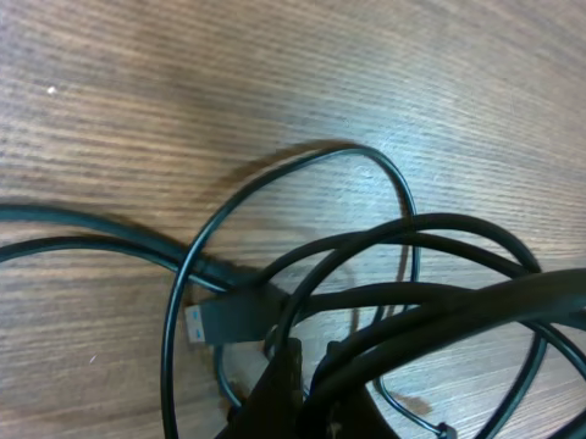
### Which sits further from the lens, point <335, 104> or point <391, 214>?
point <391, 214>

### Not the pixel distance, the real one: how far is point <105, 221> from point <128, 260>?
approx. 14 millimetres

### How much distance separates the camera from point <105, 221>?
approx. 113 millimetres

